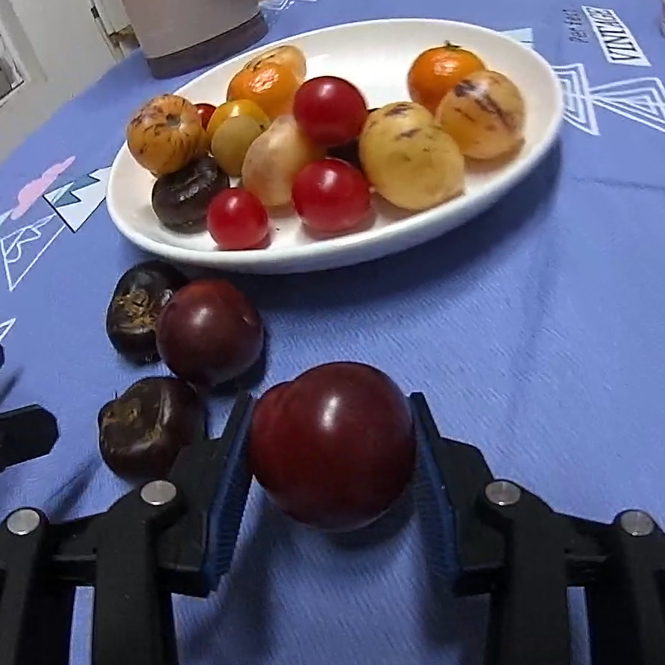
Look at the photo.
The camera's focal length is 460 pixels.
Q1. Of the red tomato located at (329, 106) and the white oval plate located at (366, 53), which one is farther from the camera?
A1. The white oval plate.

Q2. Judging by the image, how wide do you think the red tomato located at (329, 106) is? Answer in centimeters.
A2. ~3.0 centimeters.

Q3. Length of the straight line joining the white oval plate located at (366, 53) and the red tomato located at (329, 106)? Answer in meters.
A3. ~0.170 meters.

